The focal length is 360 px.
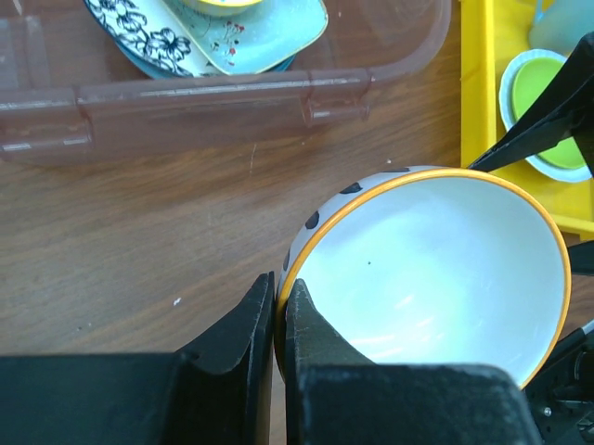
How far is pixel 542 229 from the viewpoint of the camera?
13.2 centimetres

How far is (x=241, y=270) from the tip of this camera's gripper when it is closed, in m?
0.214

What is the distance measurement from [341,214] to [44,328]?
0.309 meters

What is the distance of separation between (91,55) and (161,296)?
24.4 centimetres

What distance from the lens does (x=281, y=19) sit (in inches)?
13.68

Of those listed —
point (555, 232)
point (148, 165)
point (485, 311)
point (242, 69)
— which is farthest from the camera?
point (148, 165)

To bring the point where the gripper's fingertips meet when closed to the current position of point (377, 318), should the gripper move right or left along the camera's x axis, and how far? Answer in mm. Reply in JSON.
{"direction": "right", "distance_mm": 43}

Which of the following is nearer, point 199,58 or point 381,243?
point 381,243

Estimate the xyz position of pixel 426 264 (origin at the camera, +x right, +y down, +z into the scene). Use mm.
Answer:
(57, 18, 165)

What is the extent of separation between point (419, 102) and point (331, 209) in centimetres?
38.6

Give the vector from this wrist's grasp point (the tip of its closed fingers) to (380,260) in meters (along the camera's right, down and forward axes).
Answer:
(0.043, -0.008, 0.015)

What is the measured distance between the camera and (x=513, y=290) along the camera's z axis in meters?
0.151

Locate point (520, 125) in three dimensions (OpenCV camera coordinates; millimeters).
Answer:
(145, -67, 239)

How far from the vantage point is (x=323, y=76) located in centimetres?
23.3

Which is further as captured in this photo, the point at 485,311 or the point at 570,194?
the point at 570,194

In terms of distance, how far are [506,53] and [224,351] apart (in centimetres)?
59.3

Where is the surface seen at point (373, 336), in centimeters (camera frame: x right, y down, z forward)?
(3.3, 5.1, 16.6)

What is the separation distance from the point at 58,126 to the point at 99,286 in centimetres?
16.8

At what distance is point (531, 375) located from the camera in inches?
5.62

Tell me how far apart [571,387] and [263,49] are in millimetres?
512

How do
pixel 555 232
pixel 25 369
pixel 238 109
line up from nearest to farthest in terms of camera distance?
pixel 25 369 → pixel 555 232 → pixel 238 109

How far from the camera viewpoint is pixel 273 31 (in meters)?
0.347

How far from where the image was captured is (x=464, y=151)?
0.443 meters

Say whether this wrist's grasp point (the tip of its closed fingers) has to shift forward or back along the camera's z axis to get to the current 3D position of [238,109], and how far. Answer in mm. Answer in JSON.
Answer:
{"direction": "forward", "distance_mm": 97}

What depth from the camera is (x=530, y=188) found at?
47.4cm

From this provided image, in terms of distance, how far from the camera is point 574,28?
1.532ft

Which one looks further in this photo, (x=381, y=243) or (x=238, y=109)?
(x=238, y=109)
